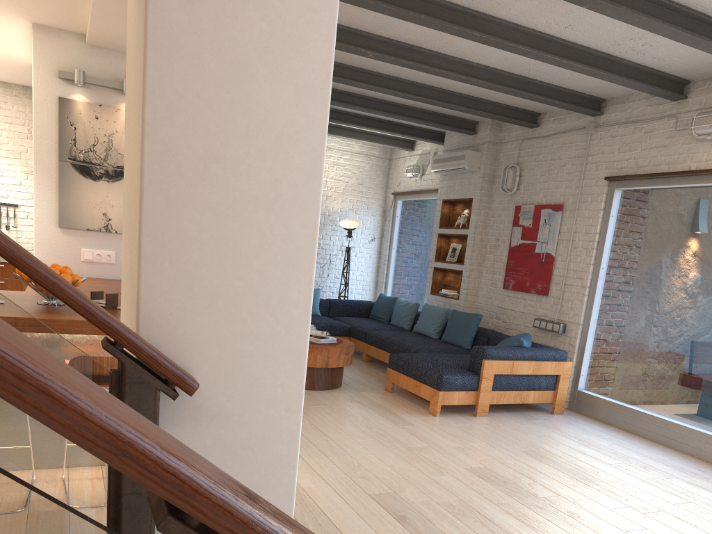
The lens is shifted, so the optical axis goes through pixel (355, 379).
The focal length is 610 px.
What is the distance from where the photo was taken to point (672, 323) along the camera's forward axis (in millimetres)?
5295

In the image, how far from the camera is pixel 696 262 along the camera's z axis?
5.09 metres

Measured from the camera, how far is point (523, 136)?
687cm

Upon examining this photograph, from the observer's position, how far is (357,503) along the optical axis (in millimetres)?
3412

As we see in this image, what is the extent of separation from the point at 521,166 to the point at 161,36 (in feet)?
20.5

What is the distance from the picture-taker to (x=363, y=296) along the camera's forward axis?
1002 cm

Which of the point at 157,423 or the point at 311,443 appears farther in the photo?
the point at 311,443

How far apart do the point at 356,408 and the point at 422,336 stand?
92.0 inches

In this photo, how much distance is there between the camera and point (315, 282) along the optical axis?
961 centimetres

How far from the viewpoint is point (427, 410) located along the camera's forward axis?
222 inches

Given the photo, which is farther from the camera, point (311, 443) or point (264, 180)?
point (311, 443)

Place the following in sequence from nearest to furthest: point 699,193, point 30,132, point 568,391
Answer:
point 699,193 < point 568,391 < point 30,132

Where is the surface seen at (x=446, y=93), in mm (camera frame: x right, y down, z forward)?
(909, -2892, 6118)

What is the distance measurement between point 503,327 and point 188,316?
6.08 m

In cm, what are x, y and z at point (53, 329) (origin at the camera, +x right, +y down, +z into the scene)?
(-145, -24, 291)

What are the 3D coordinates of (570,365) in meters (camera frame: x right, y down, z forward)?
(2.10, -0.14, 5.93)

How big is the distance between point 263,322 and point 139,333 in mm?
310

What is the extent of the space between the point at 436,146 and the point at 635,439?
5.07m

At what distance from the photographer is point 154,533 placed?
1498mm

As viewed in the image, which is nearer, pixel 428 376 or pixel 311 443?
pixel 311 443

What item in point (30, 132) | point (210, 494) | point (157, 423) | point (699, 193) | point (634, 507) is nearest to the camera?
point (210, 494)

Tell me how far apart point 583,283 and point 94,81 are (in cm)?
475

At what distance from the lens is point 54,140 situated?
4.85m
